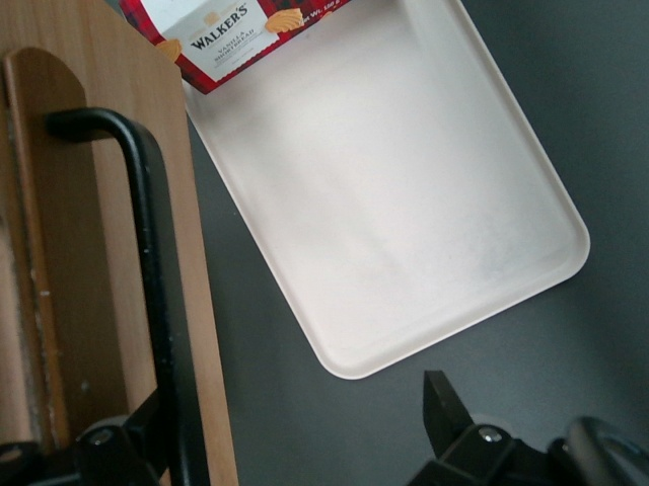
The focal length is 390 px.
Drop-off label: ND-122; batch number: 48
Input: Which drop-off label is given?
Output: ND-122
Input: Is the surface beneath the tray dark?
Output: Yes, the surface under the tray is dark grey.
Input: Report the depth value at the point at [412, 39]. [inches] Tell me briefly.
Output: From the lens, the point at [412, 39] is about 14.0in away.
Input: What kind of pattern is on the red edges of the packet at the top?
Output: A dark tartan check
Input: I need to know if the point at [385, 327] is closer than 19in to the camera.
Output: Yes.
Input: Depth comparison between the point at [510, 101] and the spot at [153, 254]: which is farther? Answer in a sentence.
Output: Of the point at [510, 101] and the spot at [153, 254], the more remote from the camera is the point at [510, 101].
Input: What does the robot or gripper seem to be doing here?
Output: It seems to be handling items around a tray, perhaps moving a packet on or off it.
